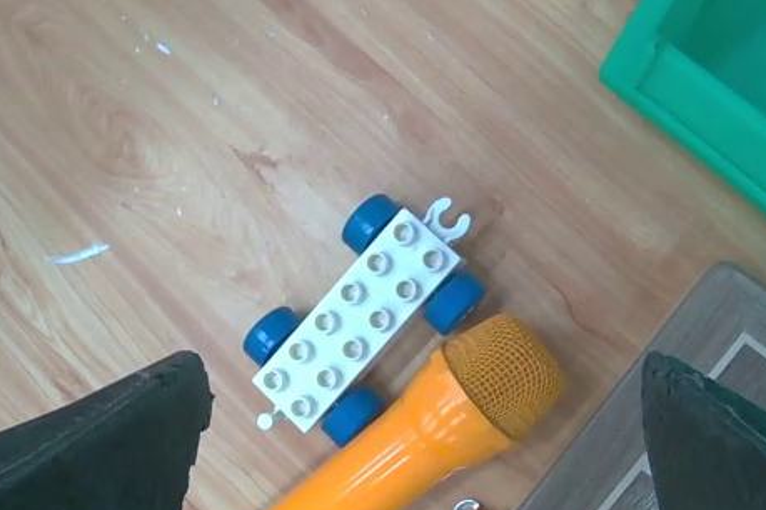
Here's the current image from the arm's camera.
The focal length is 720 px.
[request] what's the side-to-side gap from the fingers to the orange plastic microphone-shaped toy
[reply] 0.8 in right
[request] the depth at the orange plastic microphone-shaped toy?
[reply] 10.2 in
